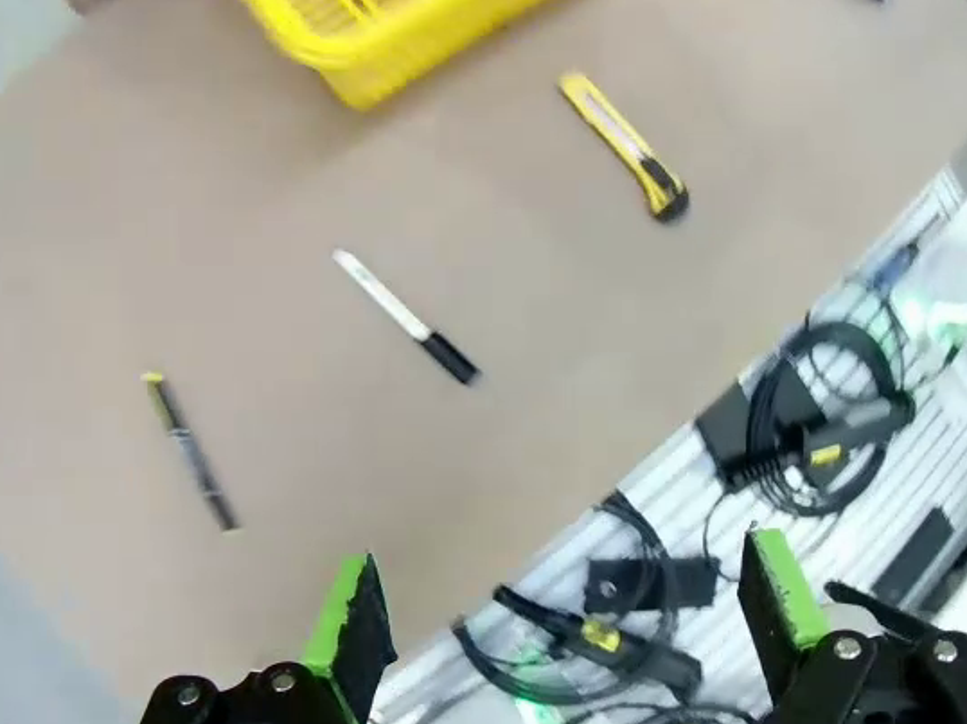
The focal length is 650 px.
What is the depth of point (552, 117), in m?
0.488
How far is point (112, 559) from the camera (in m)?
0.426
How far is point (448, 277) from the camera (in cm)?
47.4
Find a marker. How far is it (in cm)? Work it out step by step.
Position in the image: (432, 342)
Opposite edges: (335, 250), (474, 380)
Apparent size = √((474 - 335)² + (380 - 250)²) = 190 px
True size ≈ 13.9 cm
Distance from the camera = focal length · true size / apparent size = 650 · 13.9 / 190 = 47.6 cm
